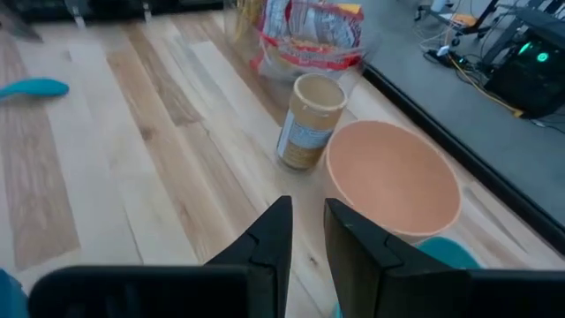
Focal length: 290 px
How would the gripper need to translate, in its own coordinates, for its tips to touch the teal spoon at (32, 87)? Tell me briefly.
Looks like 12.7in to the left, 0.7in up and 10.5in forward.

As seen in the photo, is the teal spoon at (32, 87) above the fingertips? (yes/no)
Yes.

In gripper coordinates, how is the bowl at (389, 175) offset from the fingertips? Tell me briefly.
Move 4.9in to the right, 3.6in down and 9.4in forward.

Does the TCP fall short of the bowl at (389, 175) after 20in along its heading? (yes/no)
No.

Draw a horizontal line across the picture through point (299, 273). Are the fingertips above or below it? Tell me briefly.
The fingertips appear above point (299, 273) in the picture.

